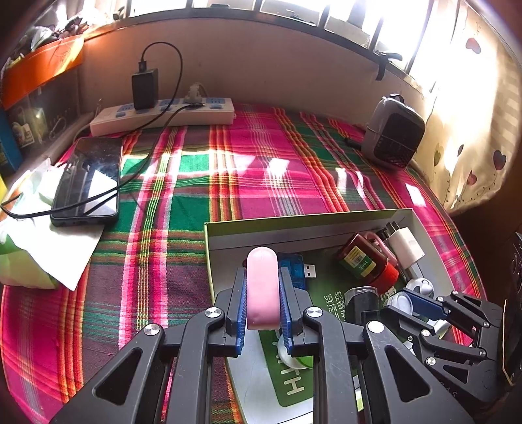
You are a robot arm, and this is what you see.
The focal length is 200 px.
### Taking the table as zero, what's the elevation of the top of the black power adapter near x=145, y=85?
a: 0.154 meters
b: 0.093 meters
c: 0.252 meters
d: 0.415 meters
b

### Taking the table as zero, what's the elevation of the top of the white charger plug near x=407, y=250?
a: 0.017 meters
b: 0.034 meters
b

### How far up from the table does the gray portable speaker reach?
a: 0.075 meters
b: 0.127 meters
b

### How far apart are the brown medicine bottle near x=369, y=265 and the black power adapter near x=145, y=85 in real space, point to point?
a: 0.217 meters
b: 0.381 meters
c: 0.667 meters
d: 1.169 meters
b

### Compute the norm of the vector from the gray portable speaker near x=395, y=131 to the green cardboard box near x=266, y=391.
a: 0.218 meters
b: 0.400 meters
b

